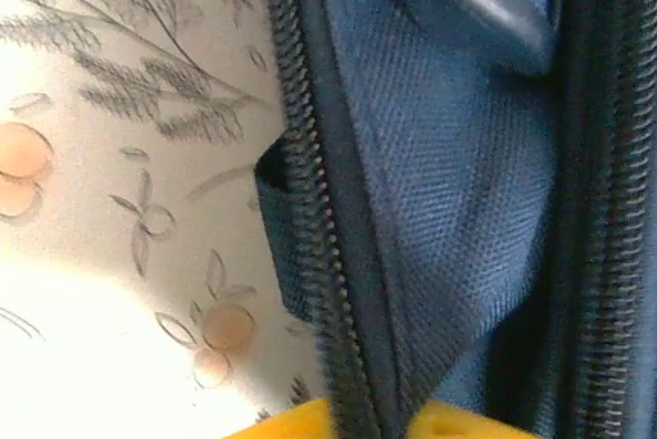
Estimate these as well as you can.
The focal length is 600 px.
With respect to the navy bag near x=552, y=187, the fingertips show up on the left side of the frame.
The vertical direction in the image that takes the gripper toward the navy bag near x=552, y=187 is up.
